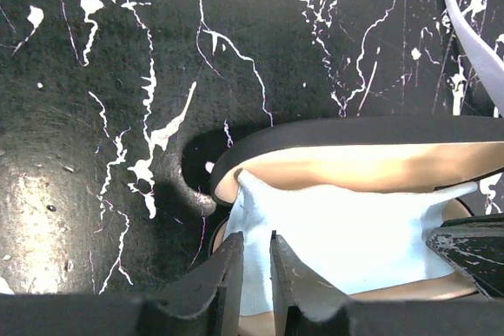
(1) Which direction, left or right, aligns the end effector with the lid at x=470, y=141?
Solution: right
(2) Estimate how far the light blue cloth at x=361, y=239 sits to the left or right of the gripper tips.
Solution: 5.4 centimeters right
(3) Ignoring left-right and up-down, how far ahead of the fingers along the approach axis is the lid at x=470, y=141?
Solution: 1.3 centimeters
